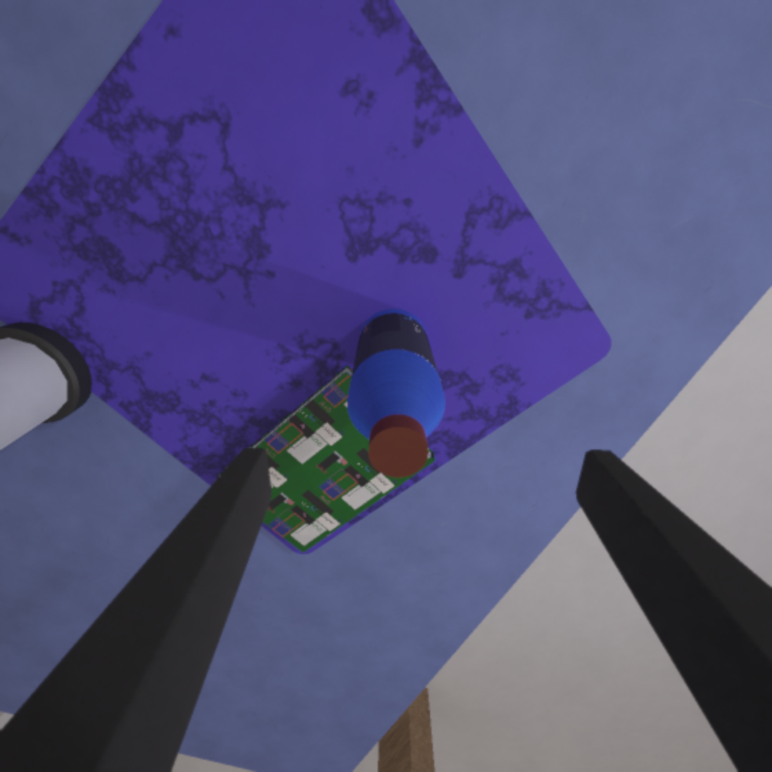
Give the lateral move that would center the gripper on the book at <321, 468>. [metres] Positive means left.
+0.072

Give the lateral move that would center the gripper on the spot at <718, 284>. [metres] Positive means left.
-0.265

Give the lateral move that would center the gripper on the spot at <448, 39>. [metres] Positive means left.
-0.031

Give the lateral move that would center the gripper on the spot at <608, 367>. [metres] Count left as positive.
-0.191

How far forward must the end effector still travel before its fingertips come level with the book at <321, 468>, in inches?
9.5

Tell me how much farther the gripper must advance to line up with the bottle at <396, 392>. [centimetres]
11.6

